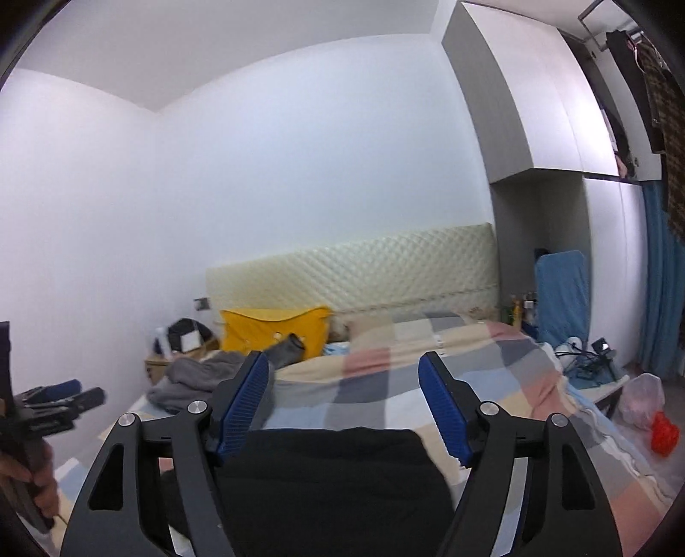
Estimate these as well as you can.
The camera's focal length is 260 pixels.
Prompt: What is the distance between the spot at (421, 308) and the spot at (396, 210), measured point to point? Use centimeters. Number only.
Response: 54.1

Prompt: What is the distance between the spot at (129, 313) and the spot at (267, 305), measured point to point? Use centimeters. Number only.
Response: 94.7

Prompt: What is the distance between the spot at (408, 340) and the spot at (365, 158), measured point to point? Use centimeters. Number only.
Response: 98.5

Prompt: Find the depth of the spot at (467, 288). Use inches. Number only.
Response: 50.7

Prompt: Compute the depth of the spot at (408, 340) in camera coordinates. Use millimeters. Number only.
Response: 1065

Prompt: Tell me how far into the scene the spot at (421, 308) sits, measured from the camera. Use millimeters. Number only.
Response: 1331

